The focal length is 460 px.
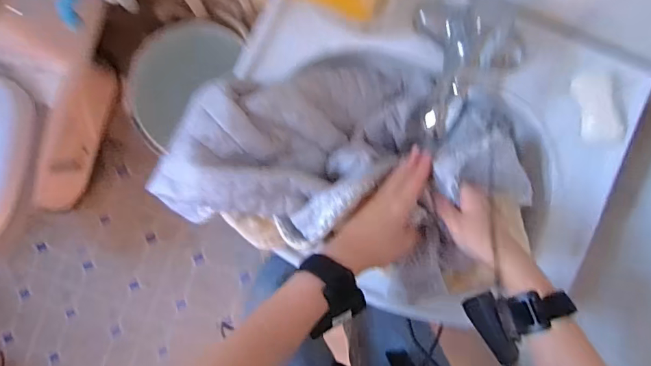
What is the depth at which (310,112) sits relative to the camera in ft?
1.783

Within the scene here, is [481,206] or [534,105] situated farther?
[534,105]

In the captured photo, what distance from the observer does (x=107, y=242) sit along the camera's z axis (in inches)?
53.57

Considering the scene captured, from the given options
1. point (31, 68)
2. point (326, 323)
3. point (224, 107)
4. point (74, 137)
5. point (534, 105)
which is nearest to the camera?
point (326, 323)

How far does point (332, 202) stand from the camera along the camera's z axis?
50.2 centimetres

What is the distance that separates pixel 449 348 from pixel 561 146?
1.468ft

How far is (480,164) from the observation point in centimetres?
52.9

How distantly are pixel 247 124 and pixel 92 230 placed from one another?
41.86 inches

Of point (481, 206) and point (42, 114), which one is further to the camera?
point (42, 114)

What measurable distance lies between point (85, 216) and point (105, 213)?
2.48 inches

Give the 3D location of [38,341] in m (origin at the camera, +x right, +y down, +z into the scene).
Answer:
(-0.869, 0.481, 1.354)

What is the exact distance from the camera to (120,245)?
1.358m

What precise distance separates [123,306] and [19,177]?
0.565 m

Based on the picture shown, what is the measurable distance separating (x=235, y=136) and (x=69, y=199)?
1049 millimetres

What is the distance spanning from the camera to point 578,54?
54.7 centimetres

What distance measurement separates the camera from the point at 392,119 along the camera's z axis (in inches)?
22.98

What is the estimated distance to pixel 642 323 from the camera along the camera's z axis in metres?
0.516

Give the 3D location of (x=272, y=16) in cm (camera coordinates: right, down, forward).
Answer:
(-6.5, -20.3, 57.1)

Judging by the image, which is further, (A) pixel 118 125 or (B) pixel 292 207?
(A) pixel 118 125

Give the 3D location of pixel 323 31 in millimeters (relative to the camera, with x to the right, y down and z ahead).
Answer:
(-3, -189, 586)

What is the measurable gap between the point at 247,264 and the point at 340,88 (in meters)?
0.909

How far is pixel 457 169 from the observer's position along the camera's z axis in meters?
0.511

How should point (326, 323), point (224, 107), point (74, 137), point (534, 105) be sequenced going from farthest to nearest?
point (74, 137) > point (534, 105) > point (224, 107) > point (326, 323)
